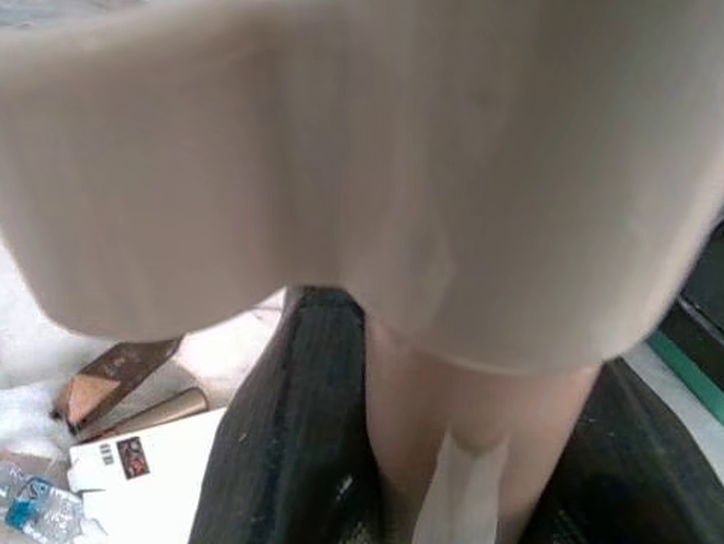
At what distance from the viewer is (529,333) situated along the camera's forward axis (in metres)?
0.07

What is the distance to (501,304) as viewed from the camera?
63 mm

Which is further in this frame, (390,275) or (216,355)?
(216,355)

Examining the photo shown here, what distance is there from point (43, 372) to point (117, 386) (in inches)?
4.33

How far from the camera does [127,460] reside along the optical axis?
66.9 centimetres

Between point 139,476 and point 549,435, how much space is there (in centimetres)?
68.8

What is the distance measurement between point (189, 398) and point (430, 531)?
29.20 inches

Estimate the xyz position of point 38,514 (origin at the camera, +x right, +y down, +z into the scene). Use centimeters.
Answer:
(-33.1, 24.9, 60.9)

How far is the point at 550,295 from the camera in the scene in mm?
62

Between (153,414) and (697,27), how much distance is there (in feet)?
2.49

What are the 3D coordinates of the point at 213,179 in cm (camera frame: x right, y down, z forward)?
(-1.5, -0.9, 6.1)

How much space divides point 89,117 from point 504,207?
0.04 m

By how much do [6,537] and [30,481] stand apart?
0.181 ft

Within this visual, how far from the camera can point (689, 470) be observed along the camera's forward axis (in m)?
0.07

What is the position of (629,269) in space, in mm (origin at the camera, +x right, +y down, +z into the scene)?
(26, 0, 62)

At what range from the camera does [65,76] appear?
5.3 centimetres

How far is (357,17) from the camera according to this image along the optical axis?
0.05 m

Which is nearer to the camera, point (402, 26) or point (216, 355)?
point (402, 26)

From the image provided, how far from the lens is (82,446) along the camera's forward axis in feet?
2.16

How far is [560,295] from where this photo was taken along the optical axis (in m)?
0.06
